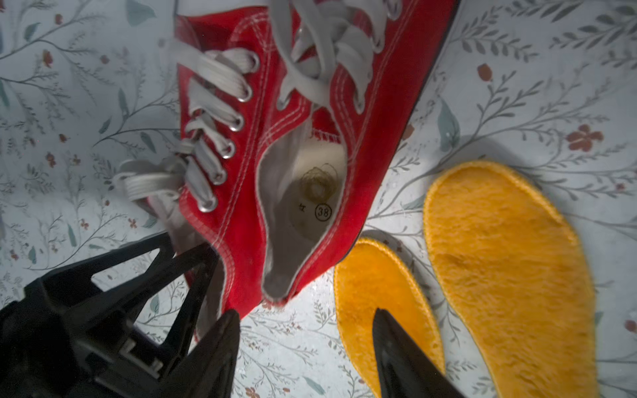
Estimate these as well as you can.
**Question:** If the box drawn around the fuzzy yellow-orange insole at (507, 259) is expanded until it covers the shoe at (295, 116) too, which vertical edge of the box stays where it was, the left or right one?
**Answer:** right

**Question:** If the fuzzy yellow-orange insole at (507, 259) drifted to the left in the image and the shoe at (295, 116) didn't move, would the two get closer horizontally?
**Answer:** yes

